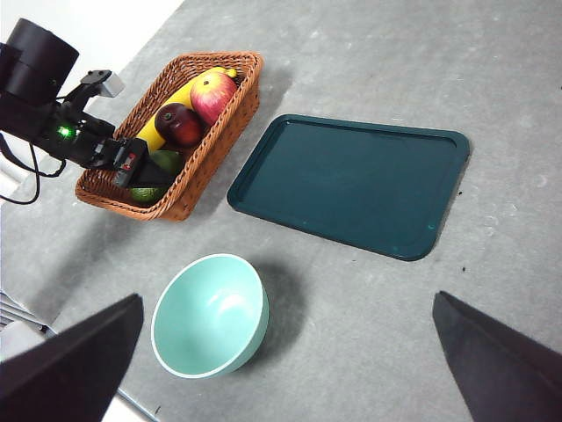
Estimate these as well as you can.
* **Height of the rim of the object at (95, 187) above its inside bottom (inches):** 2 in
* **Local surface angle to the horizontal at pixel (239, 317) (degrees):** 0 deg
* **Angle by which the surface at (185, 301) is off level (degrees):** 65 deg
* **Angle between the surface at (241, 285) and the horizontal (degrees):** 64 deg
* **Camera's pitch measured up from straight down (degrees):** 40 deg
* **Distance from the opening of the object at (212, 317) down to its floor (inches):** 2 in
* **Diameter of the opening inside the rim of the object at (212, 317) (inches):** 4 in
